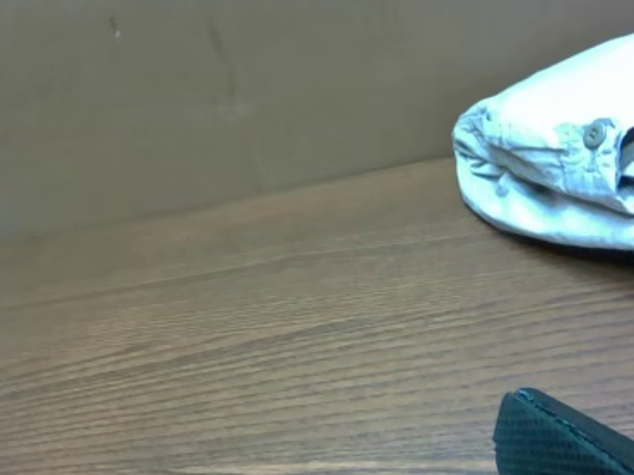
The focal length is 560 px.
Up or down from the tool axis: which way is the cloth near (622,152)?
Down.

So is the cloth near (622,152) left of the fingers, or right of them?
Right.

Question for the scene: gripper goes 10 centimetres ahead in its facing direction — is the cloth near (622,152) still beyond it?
Yes.

